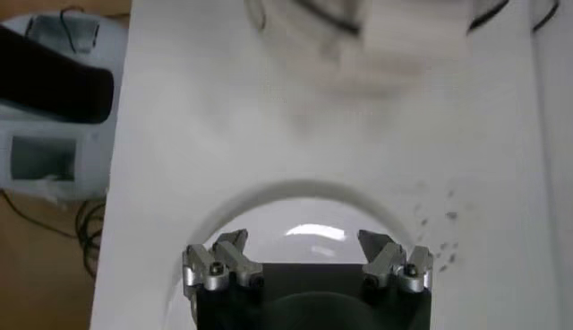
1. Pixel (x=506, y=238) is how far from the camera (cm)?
Around 40.6 centimetres.
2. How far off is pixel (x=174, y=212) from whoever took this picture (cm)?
36.0 centimetres or so.
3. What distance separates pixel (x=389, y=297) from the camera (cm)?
Approximately 14.5 centimetres.
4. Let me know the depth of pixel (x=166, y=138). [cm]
Roughly 37.1 centimetres from the viewpoint.
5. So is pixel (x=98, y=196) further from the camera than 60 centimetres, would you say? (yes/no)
Yes.
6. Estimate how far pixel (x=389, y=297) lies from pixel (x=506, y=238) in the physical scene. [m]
They're about 0.363 metres apart.
